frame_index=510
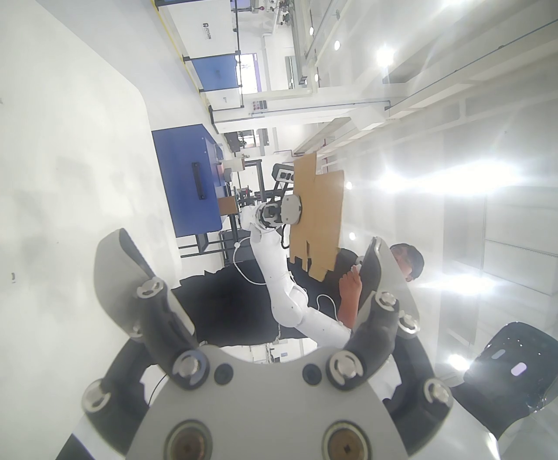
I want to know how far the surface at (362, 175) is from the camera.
roughly 704.2 cm

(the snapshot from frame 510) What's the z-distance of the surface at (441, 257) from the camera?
roughly 504.7 cm

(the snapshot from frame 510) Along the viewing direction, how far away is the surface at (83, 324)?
roughly 29.5 cm

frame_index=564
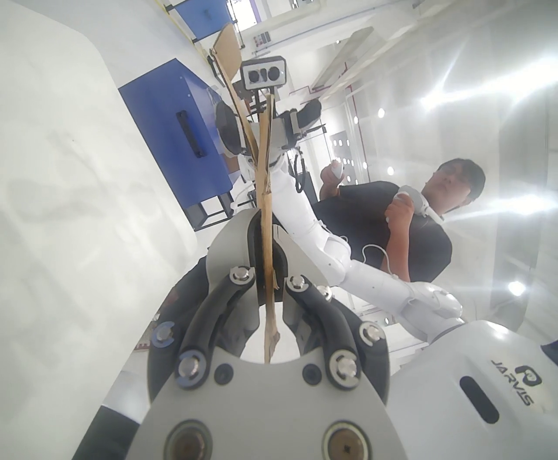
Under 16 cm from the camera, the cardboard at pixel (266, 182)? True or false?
true

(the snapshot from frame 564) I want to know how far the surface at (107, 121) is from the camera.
roughly 44.0 cm

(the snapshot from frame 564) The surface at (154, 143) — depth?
roughly 62.6 cm

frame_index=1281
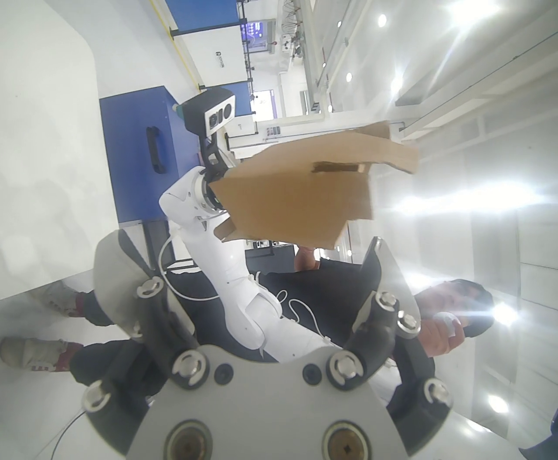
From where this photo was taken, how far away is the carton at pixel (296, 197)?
roughly 15.6 cm

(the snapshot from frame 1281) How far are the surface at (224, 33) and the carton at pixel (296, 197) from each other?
roughly 440.2 cm

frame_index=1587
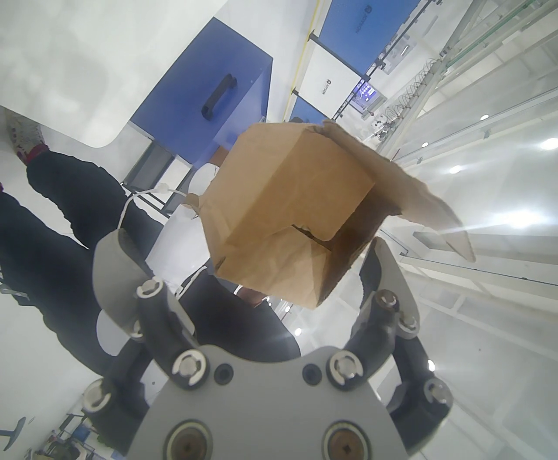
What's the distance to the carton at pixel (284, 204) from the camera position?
roughly 9.2 cm

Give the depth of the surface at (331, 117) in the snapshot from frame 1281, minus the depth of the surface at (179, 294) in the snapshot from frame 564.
599.1 cm

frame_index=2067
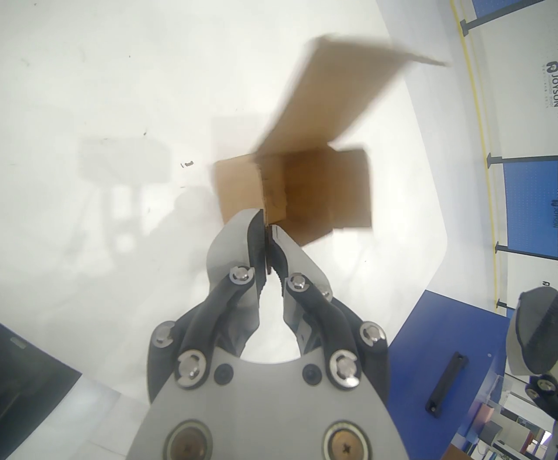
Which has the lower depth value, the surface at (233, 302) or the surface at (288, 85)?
the surface at (233, 302)

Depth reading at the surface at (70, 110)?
roughly 15.4 cm

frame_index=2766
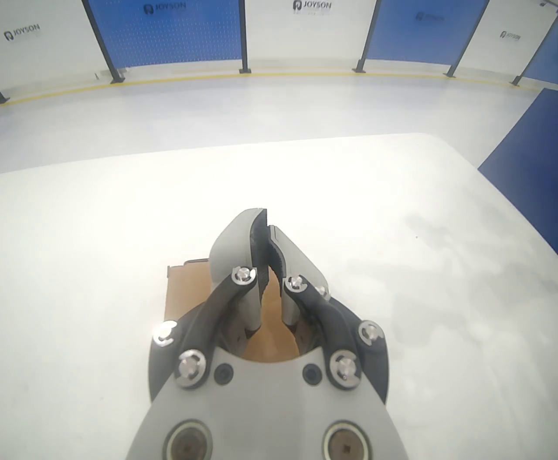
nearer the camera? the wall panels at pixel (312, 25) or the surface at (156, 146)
the surface at (156, 146)

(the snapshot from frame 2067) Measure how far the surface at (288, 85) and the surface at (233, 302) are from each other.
roughly 26.2 cm

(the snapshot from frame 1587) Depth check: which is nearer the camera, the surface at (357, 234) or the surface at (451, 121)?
the surface at (357, 234)

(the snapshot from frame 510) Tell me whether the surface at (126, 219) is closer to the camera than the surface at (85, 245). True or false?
false

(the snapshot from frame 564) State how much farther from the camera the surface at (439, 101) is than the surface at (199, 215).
roughly 254.0 cm

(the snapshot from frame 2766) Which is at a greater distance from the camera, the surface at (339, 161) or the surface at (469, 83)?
the surface at (469, 83)

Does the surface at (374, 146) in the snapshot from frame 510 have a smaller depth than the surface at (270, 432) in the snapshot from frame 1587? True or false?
false

